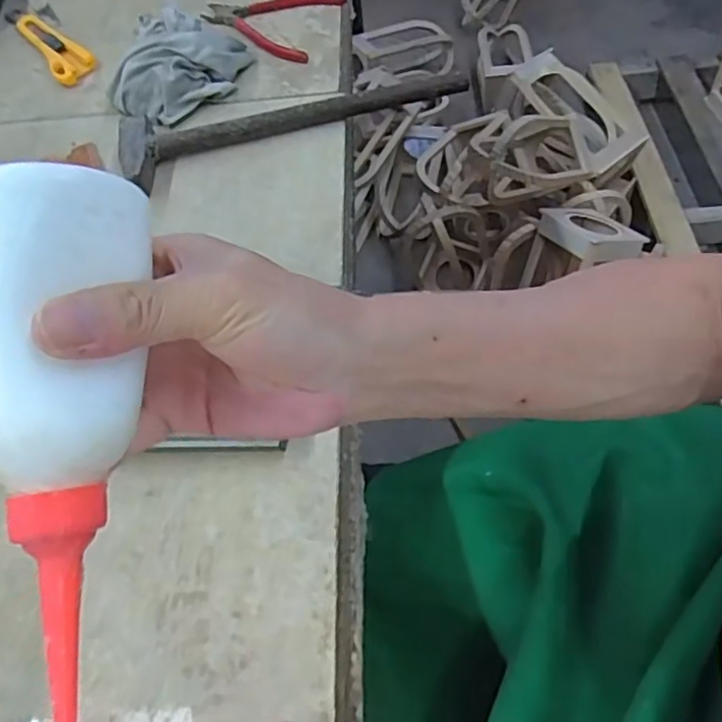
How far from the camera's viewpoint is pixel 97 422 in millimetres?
218

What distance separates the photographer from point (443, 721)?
0.533 meters

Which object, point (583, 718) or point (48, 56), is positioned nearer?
point (583, 718)

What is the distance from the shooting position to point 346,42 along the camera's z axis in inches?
26.18

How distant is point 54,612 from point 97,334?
8.6cm

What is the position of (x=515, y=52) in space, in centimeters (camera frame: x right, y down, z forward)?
(40.7, -81.4, 163.0)

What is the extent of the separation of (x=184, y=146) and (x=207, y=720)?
1.538 feet

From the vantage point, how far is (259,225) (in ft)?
1.726

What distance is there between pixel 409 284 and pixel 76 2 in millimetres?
790

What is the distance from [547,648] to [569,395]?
197 mm

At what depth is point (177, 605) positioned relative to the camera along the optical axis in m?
0.397

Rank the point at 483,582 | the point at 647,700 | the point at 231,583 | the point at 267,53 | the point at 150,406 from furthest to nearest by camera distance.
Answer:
1. the point at 267,53
2. the point at 483,582
3. the point at 231,583
4. the point at 647,700
5. the point at 150,406

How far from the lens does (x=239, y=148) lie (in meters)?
0.576

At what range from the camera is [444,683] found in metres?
0.529

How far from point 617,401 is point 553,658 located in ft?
0.628

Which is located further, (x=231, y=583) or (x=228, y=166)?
(x=228, y=166)

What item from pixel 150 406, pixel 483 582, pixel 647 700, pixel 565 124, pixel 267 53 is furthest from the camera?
pixel 565 124

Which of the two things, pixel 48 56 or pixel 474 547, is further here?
pixel 48 56

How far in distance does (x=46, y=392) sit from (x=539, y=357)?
19.3 cm

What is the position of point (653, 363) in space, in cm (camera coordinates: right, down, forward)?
(13.8, 0.0, 30.8)

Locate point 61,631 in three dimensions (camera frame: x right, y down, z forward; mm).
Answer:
(-91, 81, 221)

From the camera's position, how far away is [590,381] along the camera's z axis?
0.302 m

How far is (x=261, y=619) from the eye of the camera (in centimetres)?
38.7
